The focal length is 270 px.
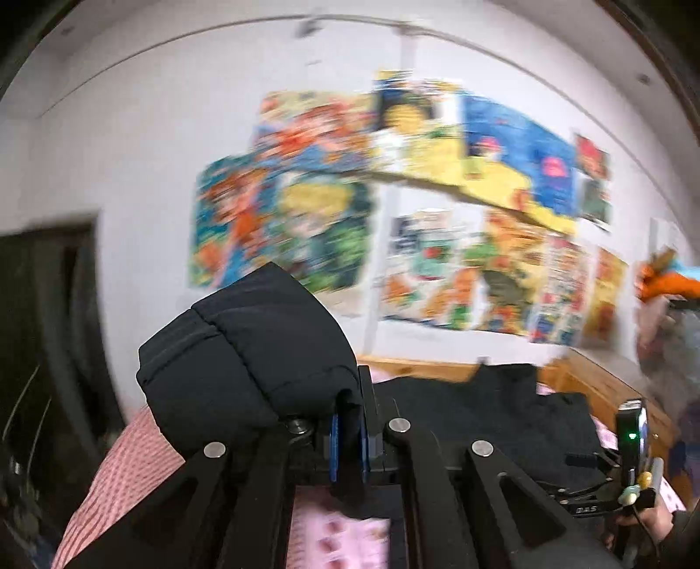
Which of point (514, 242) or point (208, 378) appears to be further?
point (514, 242)

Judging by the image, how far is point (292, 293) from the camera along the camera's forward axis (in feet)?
0.463

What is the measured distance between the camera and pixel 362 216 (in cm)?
65.1

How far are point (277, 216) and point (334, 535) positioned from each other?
0.653 meters

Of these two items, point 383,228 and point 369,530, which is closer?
point 369,530

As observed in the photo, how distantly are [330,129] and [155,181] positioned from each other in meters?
0.533

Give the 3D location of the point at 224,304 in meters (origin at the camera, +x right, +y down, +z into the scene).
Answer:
(-0.059, -0.001, 0.123)

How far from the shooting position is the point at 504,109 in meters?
0.572

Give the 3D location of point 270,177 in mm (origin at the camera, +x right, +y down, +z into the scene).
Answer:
(-192, -328, 615)

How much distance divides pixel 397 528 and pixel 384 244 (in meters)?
0.602

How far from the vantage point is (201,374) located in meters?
0.095

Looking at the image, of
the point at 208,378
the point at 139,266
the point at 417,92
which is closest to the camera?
the point at 208,378

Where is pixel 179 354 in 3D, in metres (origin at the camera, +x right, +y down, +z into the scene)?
(-0.070, 0.020, 0.097)

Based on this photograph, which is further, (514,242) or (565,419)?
(514,242)

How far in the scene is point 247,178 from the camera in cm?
61.3

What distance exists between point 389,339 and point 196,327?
65.4 cm

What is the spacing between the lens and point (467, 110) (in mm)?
578

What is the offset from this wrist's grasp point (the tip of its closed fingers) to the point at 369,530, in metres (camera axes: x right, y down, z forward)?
(0.024, 0.196, 0.077)

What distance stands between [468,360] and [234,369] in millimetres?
786

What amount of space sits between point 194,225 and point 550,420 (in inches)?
39.19

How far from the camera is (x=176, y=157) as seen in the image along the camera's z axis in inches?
23.04

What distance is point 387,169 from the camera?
61.4 centimetres

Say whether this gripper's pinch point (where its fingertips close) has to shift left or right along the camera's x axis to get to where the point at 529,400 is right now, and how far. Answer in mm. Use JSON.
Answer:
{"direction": "right", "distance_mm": 418}

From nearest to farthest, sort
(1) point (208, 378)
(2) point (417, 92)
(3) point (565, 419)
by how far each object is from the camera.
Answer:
1. (1) point (208, 378)
2. (3) point (565, 419)
3. (2) point (417, 92)

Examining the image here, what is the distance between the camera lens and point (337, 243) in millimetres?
663

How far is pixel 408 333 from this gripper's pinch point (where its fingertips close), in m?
0.622

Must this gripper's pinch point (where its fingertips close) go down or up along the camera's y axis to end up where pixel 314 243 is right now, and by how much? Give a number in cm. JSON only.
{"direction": "up", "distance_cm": 19.1}
